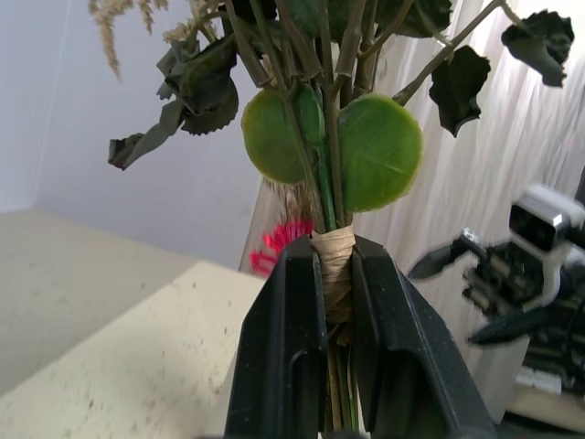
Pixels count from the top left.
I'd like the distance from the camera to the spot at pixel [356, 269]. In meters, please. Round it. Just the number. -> 0.08
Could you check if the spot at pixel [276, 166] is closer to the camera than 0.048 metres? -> nope
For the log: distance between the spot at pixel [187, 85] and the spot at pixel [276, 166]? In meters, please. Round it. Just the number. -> 0.04
